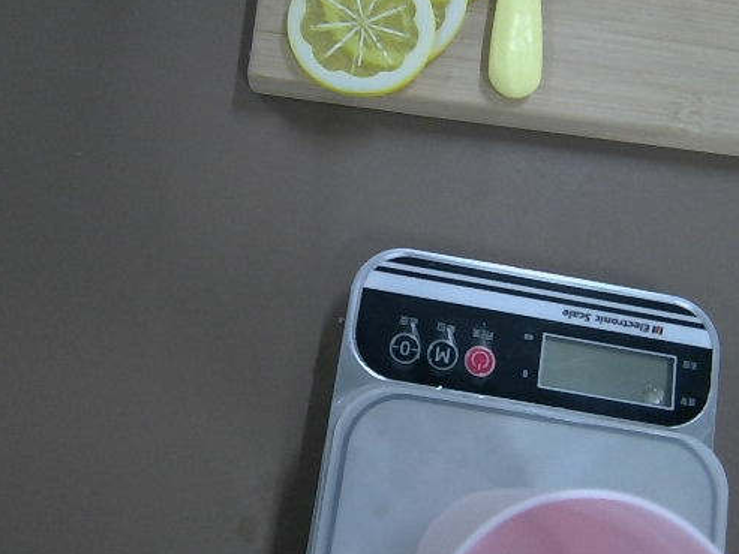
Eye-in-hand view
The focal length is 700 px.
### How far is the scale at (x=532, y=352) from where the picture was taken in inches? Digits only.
10.5

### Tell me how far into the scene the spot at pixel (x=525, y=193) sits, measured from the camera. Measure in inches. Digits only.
11.9

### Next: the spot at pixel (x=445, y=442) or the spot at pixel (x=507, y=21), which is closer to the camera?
spot at pixel (x=445, y=442)

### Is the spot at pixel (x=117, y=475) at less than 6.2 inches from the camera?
No.

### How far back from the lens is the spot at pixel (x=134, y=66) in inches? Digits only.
11.6

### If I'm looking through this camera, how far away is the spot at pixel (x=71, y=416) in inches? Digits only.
10.5

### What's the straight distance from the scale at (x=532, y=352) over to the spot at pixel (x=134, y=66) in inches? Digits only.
7.9

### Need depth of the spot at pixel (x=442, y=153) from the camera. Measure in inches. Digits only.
11.8

